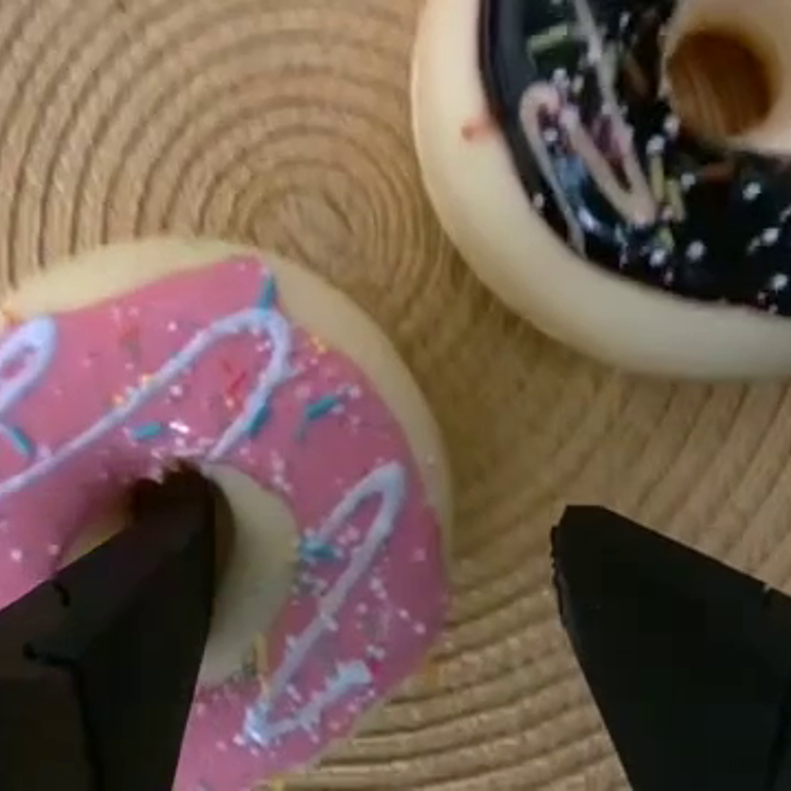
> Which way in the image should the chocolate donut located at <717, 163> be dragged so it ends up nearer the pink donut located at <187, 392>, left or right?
left
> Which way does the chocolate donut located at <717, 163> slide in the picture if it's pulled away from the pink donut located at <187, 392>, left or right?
right
